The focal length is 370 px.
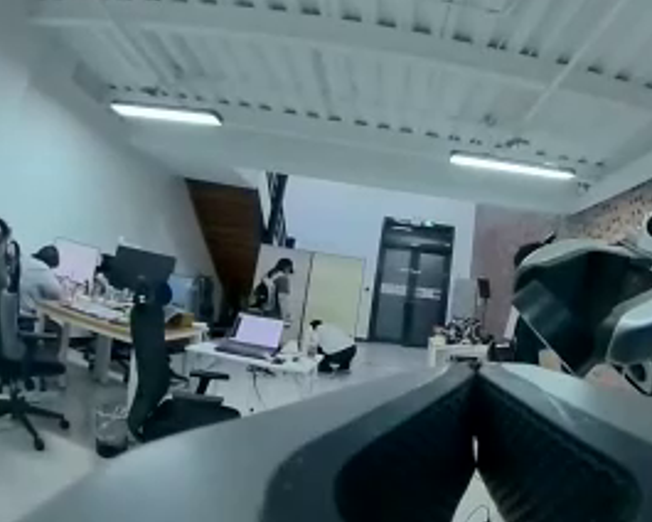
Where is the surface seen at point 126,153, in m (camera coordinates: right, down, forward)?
(-2.485, -1.178, 4.539)

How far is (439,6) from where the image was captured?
5.586ft

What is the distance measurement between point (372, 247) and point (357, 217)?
47.8 cm

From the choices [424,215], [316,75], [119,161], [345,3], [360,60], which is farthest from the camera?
[424,215]

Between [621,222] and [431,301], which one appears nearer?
[621,222]

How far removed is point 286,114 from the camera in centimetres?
367.3

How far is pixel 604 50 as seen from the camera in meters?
1.57

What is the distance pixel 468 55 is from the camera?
75.39 inches

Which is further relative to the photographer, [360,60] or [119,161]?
[119,161]

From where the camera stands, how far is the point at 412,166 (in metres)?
3.83

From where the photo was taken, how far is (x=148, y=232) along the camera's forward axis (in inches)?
206.16

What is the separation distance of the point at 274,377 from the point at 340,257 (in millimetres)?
1909

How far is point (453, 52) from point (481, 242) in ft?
12.15

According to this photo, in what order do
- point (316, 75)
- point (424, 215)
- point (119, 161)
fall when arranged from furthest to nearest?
point (424, 215) > point (119, 161) > point (316, 75)

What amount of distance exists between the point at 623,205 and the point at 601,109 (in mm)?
1050

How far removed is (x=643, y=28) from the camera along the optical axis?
1.27 meters

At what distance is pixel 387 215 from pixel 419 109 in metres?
2.54

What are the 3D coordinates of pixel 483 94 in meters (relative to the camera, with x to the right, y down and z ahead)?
(1.159, -1.274, 2.484)

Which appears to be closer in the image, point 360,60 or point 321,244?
point 360,60

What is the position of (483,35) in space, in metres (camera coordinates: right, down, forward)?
(0.881, -1.361, 1.833)

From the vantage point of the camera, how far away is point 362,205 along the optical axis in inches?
214.07

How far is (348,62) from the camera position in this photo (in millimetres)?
2529

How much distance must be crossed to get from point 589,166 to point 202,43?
12.724 feet
